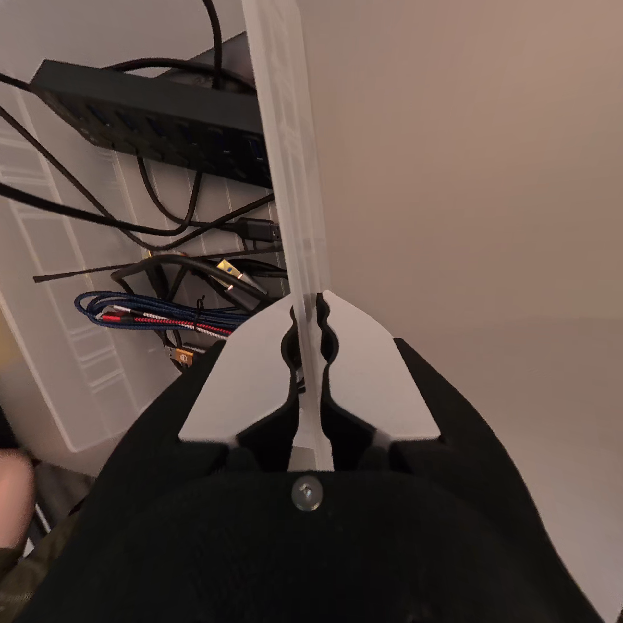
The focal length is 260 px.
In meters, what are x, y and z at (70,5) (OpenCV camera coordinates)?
(-0.183, -0.233, 0.199)

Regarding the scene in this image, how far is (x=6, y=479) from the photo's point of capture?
0.42 m

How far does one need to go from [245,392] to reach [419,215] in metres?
0.16

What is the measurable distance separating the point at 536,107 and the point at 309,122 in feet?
0.41

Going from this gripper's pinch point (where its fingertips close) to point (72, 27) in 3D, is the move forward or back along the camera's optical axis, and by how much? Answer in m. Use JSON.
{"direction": "forward", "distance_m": 0.058}

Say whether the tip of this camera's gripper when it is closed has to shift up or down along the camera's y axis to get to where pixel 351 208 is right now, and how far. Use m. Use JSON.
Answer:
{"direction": "up", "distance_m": 0.065}

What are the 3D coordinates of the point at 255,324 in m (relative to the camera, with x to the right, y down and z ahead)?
(-0.022, 0.005, 0.104)

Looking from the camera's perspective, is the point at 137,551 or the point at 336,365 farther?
the point at 336,365

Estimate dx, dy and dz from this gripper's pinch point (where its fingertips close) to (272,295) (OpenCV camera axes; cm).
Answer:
(-3.1, -0.6, 7.1)

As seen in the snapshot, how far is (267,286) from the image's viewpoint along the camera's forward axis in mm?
216

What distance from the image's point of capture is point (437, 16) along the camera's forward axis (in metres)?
0.14

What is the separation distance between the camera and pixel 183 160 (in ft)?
0.61

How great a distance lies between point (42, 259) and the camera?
18.1cm

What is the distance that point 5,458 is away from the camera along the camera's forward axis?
1.358 ft

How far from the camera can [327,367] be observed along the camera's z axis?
8.4 centimetres

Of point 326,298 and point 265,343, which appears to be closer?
point 265,343

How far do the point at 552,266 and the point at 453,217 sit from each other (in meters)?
0.07

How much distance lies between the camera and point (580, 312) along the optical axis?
0.526ft

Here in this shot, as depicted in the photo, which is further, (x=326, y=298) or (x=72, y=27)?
(x=72, y=27)

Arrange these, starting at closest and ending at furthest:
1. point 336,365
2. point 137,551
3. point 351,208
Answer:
point 137,551, point 336,365, point 351,208

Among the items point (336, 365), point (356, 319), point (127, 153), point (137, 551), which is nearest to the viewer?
point (137, 551)

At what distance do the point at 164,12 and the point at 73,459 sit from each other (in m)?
0.60

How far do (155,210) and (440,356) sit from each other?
0.867ft

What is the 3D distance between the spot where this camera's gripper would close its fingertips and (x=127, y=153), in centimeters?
19.2

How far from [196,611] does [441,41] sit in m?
0.23

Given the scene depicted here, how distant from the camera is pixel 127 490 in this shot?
0.178ft

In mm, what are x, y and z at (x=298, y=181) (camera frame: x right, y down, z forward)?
(-6, -64, 128)
